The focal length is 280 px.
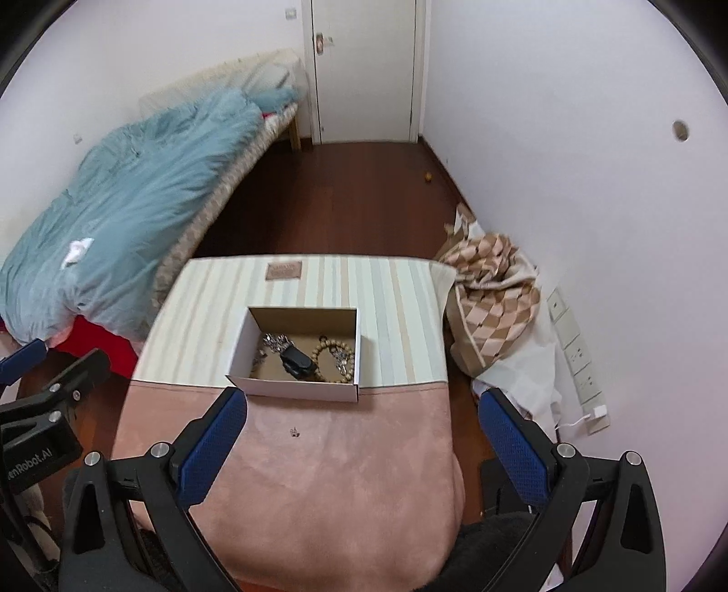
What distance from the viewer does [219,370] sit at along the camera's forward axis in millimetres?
424

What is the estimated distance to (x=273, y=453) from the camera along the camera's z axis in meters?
0.347

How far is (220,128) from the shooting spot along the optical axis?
93.3cm

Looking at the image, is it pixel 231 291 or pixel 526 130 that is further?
pixel 526 130

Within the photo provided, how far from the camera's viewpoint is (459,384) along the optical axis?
86.3 centimetres

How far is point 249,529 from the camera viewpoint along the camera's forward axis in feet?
0.895

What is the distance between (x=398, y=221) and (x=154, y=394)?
1324mm

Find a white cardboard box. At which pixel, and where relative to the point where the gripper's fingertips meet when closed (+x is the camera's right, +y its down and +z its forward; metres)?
[246, 346], offset (-0.180, 0.021, 0.279)

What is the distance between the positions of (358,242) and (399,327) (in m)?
0.910

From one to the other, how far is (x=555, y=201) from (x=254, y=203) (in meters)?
1.573

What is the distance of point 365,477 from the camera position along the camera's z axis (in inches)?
12.96

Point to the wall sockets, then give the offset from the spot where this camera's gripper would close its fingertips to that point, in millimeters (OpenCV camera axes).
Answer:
(573, 346), offset (604, 69, 501)

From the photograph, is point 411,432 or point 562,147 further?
point 562,147

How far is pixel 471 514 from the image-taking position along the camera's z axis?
1.977ft

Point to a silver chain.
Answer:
[275,342]

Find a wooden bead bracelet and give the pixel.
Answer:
(335, 358)

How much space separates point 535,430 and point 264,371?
0.414 meters

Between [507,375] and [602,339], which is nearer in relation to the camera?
[602,339]

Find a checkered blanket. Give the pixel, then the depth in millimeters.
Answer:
[492,287], 806 millimeters

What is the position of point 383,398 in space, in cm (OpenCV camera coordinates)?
(3.2, 13.1, 40.1)

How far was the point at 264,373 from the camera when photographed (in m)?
0.423

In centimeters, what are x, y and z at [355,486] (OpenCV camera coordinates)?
(-0.8, 23.4, 32.2)
